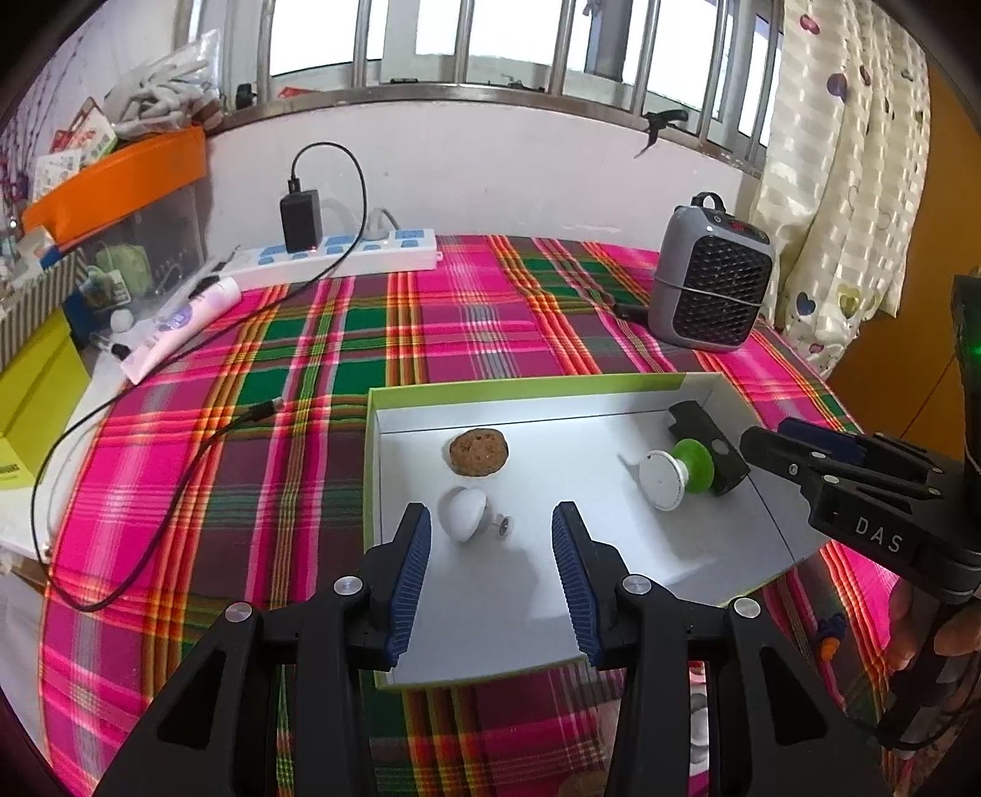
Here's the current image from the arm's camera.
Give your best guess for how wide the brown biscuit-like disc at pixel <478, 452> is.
2.9 cm
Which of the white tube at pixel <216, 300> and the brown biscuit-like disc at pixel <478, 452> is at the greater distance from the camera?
the white tube
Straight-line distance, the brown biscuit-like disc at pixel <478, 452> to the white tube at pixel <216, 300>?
30.5 cm
